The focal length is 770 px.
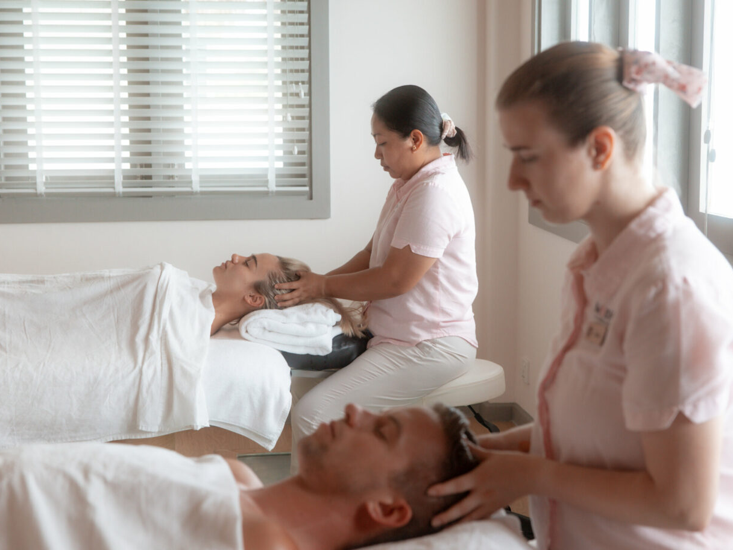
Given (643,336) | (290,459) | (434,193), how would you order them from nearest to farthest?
(643,336)
(434,193)
(290,459)

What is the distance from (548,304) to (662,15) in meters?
1.23

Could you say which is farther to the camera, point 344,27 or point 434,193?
point 344,27

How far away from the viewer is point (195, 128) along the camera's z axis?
3.30 m

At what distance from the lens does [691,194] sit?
6.88ft

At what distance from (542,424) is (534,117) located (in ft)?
1.41

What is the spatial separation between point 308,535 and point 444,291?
3.56 ft

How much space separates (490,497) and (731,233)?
45.7 inches

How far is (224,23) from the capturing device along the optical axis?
325 cm

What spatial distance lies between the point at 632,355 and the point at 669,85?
1.11 ft

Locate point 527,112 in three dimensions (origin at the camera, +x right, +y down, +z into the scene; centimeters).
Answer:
(19, -20, 92)

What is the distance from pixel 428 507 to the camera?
1.14m

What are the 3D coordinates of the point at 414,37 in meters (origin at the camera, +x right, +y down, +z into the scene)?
(0.21, -1.02, 3.28)

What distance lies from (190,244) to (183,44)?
84cm

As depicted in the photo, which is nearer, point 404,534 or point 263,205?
point 404,534

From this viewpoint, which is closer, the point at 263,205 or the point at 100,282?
the point at 100,282

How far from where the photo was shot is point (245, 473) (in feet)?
4.46

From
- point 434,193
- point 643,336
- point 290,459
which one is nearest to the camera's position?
point 643,336

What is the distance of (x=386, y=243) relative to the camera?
2234mm

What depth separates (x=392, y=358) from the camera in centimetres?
216

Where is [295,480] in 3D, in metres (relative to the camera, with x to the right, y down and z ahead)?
(-0.12, 0.34, 1.26)

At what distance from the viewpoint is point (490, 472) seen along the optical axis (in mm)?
1052

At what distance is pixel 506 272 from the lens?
3.35 metres
